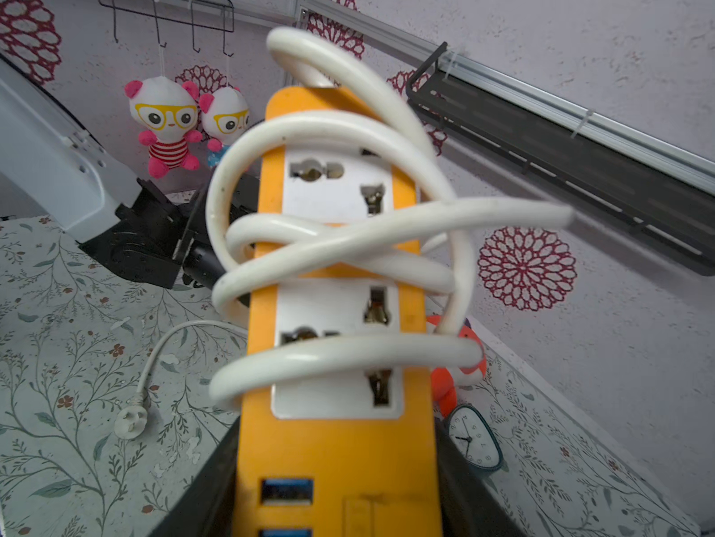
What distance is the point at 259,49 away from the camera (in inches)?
28.61

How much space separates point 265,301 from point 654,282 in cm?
65.5

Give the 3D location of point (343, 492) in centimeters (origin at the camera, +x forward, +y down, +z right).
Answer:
(7.0, 4.8, -0.3)

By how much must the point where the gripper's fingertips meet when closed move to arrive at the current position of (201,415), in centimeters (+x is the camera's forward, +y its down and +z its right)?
(30.4, 13.8, -20.8)

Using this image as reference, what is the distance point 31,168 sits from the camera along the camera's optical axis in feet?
0.682

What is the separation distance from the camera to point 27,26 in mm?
448

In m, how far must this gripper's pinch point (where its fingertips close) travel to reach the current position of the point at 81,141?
0.284

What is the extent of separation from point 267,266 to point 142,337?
49.5 centimetres

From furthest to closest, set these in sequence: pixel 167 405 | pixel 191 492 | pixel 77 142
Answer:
pixel 167 405 → pixel 77 142 → pixel 191 492

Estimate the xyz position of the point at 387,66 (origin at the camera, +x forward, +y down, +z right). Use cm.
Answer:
(66.8, -42.0, 6.5)

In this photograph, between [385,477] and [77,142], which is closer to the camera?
[385,477]

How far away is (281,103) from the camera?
9.0 cm

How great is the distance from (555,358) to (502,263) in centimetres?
20.5

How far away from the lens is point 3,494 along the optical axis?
0.288 meters

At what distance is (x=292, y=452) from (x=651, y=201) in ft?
1.823

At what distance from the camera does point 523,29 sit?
1.653 feet

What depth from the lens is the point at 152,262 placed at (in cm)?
26.9

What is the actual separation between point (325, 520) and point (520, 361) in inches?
28.60

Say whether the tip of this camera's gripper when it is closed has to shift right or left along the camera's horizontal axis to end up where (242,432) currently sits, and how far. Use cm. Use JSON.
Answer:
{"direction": "left", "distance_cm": 2.1}

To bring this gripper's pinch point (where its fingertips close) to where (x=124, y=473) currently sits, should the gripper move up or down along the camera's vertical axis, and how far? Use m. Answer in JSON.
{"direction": "down", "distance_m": 0.172}

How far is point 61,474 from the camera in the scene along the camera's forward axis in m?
0.313

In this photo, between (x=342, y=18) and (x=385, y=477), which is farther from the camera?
(x=342, y=18)

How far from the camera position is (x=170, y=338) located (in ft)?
1.501

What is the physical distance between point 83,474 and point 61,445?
0.147ft

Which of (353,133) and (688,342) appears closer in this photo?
(353,133)

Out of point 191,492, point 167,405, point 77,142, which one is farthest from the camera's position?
point 167,405

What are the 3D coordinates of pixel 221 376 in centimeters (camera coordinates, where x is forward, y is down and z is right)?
(7.2, 2.5, -3.4)
